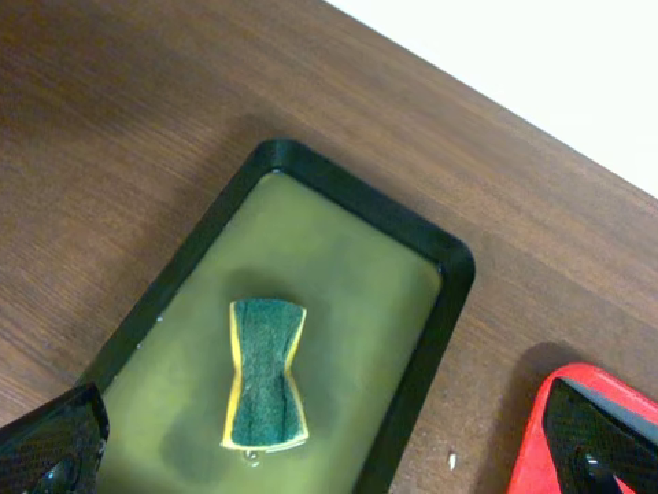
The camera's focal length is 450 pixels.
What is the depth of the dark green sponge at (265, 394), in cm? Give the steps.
True span ≈ 9.3 cm
Opposite edges: (265, 299), (265, 450)
Apparent span = 450 − 299 = 151 px
Depth = focal length × true span / apparent span = 450 × 9.3 / 151 = 27.7 cm
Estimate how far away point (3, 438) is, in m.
0.070
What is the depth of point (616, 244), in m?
0.433
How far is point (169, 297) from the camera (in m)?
0.310
